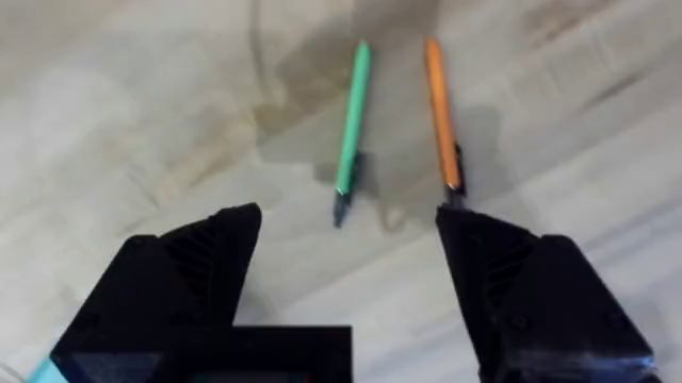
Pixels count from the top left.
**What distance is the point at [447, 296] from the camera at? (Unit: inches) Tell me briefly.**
The distance between the lens and the point at [447, 296] is 14.1 inches.

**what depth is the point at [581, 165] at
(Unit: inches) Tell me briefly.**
From the viewpoint of this photo, the point at [581, 165] is 12.5 inches away.

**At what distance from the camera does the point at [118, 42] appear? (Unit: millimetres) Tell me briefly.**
The point at [118, 42] is at a depth of 289 millimetres.

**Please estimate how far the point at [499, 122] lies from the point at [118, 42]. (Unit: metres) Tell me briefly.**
Measured point to point, the point at [499, 122] and the point at [118, 42] are 0.295 metres apart.

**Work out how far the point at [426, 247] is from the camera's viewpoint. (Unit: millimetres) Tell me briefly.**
The estimated depth of the point at [426, 247] from the camera is 343 millimetres.

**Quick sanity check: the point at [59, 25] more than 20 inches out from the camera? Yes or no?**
No.

